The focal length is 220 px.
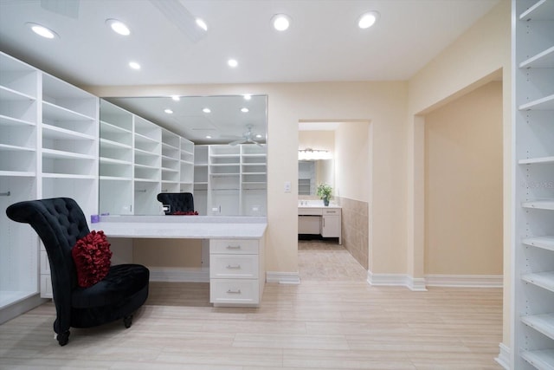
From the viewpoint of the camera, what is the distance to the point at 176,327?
1859 millimetres

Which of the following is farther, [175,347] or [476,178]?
[476,178]

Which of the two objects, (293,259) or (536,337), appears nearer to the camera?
(536,337)

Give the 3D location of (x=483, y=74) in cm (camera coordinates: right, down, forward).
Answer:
(158, -84, 170)

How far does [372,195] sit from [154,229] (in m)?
2.53

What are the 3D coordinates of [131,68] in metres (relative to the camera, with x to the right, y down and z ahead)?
(-1.59, -1.26, 2.41)

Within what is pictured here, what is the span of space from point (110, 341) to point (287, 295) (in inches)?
61.3

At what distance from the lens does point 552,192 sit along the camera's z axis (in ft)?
3.96

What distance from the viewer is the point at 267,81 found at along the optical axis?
8.79 feet

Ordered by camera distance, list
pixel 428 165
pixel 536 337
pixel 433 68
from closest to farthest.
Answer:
pixel 536 337
pixel 433 68
pixel 428 165

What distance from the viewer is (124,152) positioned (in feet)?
9.34

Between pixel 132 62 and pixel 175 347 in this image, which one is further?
pixel 132 62

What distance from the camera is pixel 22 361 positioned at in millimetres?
1490

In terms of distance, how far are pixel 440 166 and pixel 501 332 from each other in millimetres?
1657

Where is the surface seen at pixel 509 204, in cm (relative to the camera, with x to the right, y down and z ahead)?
(155, 13, 148)

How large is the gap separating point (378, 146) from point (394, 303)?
1.75 meters

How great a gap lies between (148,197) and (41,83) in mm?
1454

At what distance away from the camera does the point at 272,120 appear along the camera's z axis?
2744 mm

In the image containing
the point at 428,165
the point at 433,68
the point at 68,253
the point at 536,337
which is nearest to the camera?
the point at 536,337

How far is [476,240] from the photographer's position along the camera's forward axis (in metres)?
2.63

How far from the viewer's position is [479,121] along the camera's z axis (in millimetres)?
2627

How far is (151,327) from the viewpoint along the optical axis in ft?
6.12

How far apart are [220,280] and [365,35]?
2.52m
